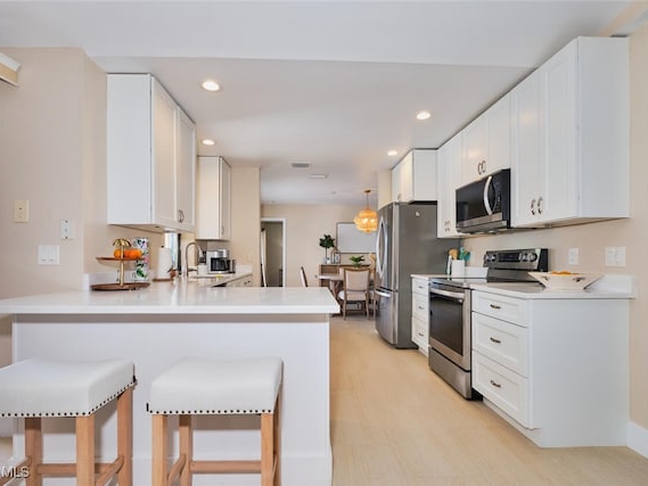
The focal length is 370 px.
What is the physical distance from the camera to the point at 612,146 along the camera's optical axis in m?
2.00

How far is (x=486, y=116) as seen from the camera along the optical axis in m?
2.94

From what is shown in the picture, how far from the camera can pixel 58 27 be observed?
1895mm

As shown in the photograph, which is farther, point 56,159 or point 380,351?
point 380,351

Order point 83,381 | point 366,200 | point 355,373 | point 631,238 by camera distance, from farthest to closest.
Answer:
1. point 366,200
2. point 355,373
3. point 631,238
4. point 83,381

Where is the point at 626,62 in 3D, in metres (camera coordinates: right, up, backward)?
(1.62, 0.97, -2.00)

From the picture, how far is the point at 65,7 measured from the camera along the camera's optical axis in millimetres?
1769

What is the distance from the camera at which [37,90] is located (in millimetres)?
2055

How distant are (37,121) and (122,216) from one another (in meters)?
0.68

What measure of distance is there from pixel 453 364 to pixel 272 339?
1786 millimetres

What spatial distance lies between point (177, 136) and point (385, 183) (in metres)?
3.05

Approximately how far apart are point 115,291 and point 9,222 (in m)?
0.74

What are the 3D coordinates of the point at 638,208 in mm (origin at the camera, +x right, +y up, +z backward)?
(1619, 176, -1929)

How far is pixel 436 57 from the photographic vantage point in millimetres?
2203

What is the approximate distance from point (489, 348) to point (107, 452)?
2188mm

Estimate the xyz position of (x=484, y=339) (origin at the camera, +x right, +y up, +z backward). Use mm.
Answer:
(1051, -635, -2430)

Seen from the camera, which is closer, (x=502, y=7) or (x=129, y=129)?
(x=502, y=7)

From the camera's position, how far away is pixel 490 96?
2.76 meters

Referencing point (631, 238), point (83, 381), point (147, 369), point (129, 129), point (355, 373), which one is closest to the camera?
point (83, 381)

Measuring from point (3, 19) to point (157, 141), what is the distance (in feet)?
2.99

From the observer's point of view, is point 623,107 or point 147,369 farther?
point 623,107

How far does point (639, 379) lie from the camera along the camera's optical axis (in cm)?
193

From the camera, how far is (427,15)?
6.13 ft
